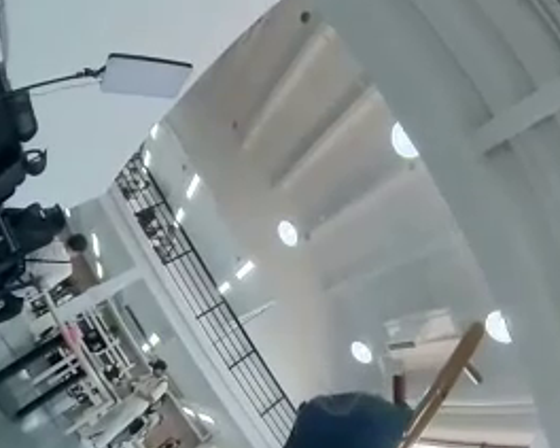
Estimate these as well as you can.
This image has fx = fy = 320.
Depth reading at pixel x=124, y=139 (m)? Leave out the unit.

3.69

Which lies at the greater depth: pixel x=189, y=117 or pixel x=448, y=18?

pixel x=189, y=117

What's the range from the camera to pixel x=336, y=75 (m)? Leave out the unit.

5.63

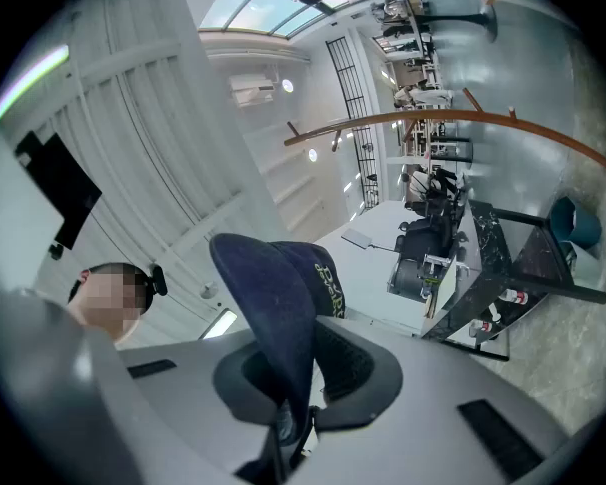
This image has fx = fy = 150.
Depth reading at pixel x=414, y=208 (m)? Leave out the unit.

2.72

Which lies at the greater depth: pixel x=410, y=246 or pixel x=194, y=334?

pixel x=410, y=246

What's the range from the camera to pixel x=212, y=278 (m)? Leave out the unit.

1.74

